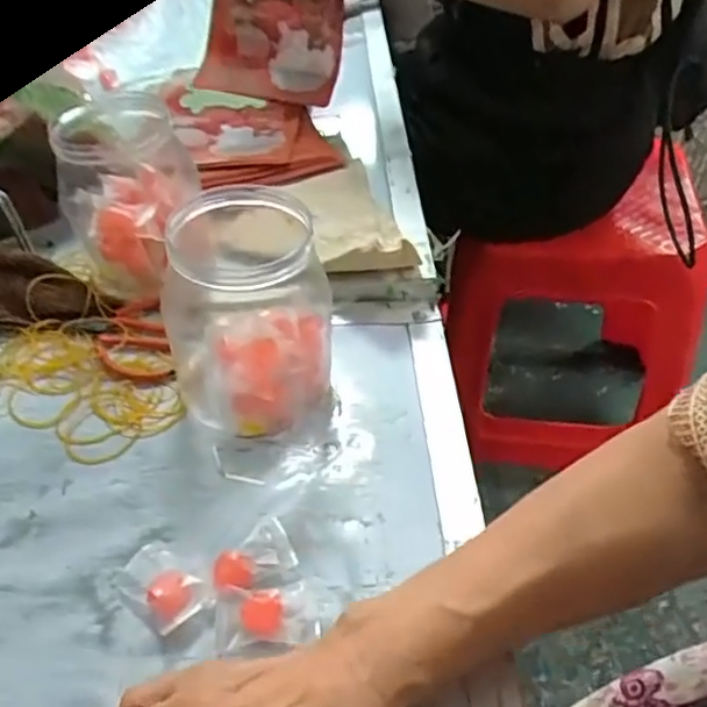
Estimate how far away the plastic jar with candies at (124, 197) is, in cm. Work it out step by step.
Edges: (126, 92), (126, 300)
Real size: about 15.6 cm
Size in the image = 300 - 92 = 208 px
Focal length: about 710 px
Depth = focal length * real size / size in the image = 710 * 15.6 / 208 = 53.2 cm
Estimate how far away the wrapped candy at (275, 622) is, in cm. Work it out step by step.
Edges: (215, 623), (319, 611)
Real size: about 5.4 cm
Size in the image = sqrt((319 - 215)^2 + (623 - 611)^2) = 105 px
Depth = focal length * real size / size in the image = 710 * 5.4 / 105 = 36.5 cm
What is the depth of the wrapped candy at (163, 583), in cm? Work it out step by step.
Edges: (133, 555), (195, 615)
Real size: about 4.6 cm
Size in the image = sqrt((195 - 133)^2 + (615 - 555)^2) = 86 px
Depth = focal length * real size / size in the image = 710 * 4.6 / 86 = 38.0 cm
